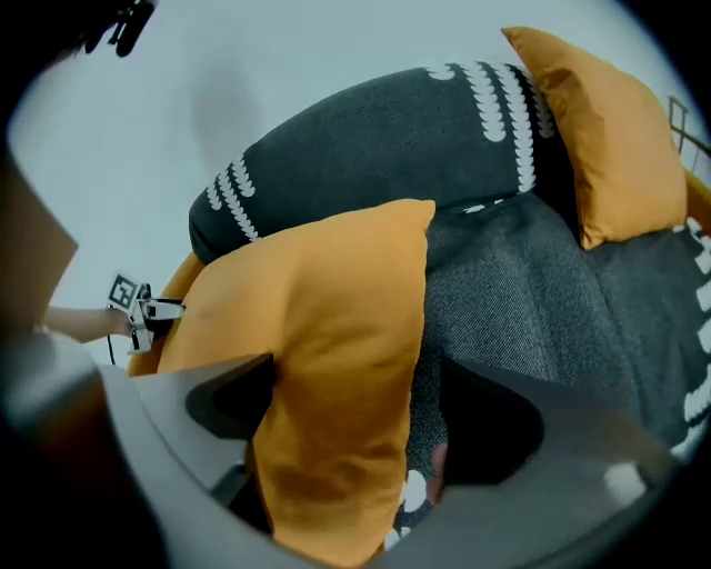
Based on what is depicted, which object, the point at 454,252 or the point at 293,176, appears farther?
the point at 293,176

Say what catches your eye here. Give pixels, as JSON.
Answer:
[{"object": "cushion", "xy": [322, 367]}]

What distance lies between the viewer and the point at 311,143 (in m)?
0.27

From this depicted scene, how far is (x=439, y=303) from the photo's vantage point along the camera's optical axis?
0.559ft

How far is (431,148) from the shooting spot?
238mm

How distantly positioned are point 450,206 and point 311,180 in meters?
0.28

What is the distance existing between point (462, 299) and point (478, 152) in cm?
27.7

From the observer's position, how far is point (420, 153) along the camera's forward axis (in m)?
0.25

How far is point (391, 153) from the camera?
0.26 m

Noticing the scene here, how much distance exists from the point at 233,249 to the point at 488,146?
0.67 m

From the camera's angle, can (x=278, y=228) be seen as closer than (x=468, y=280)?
No

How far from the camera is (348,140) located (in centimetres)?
25.7

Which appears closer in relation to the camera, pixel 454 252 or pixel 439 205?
pixel 454 252

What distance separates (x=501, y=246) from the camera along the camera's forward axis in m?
0.18

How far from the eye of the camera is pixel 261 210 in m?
0.36

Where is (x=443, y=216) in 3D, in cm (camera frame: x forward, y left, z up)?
(29.8, -17.5, 12.1)

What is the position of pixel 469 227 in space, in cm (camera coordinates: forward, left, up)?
(24.4, -19.1, 8.4)

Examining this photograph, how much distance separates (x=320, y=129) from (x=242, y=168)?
0.680 feet
